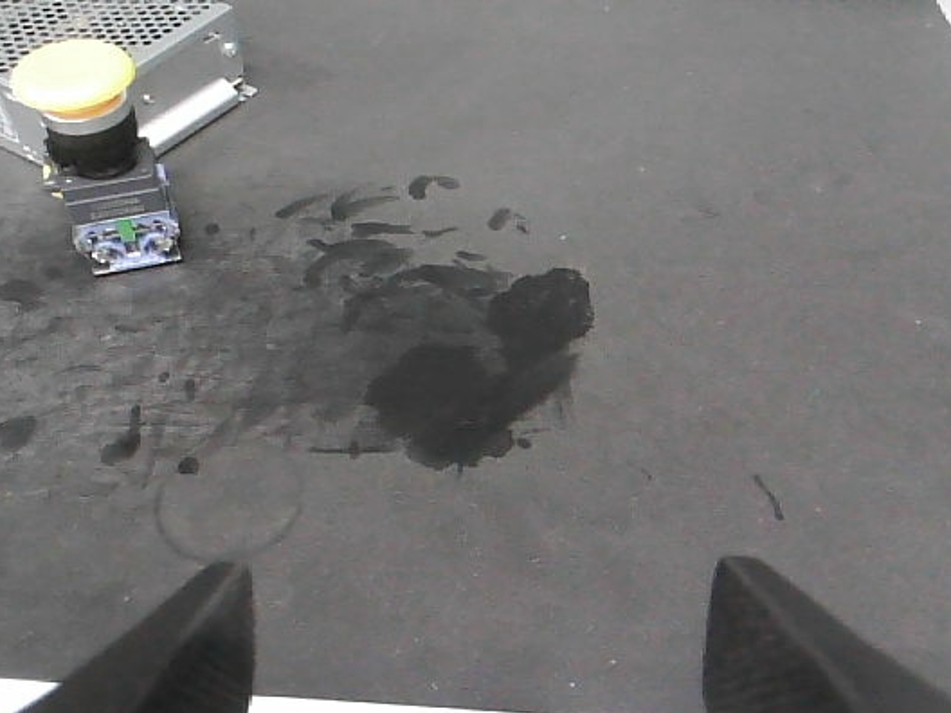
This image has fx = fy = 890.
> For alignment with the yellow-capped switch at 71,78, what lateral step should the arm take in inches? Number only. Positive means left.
+5.2
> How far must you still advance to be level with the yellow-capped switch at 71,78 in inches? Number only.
8.3
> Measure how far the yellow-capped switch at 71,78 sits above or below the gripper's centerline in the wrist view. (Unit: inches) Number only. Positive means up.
+2.6
